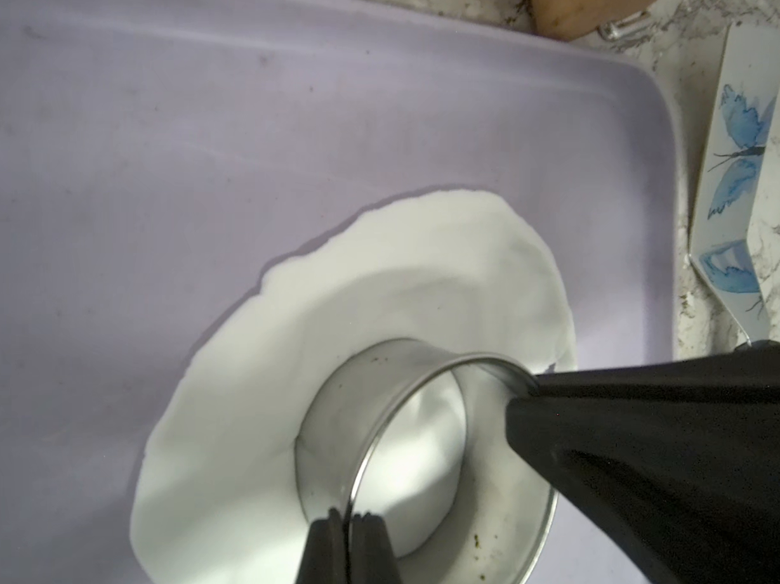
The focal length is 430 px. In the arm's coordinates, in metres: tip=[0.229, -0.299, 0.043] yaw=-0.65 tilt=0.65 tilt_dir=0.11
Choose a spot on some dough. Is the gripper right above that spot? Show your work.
Dough: pixel (440, 271)
Where the gripper would land: (303, 494)
Gap right in the picture ≈ 0.050 m
Gap up in the picture ≈ 0.056 m
Picture right, in the arm's axes = (cos(yaw), sin(yaw)) = (cos(-0.65), sin(-0.65)) = (0.796, -0.605)
Picture up, in the arm's axes = (-sin(yaw), cos(yaw)) = (0.605, 0.796)
Move = gap right × picture right + gap up × picture up = 0.050 × (0.796, -0.605) + 0.056 × (0.605, 0.796) = (0.074, 0.014) m
Goal = tip + move = (0.229, -0.299) + (0.074, 0.014) = (0.303, -0.285) m
Distance to move = √(0.074² + 0.014²) = 0.075 m
Lined up (within 0.02 m)? 0.075 ≥ 0.02, so no
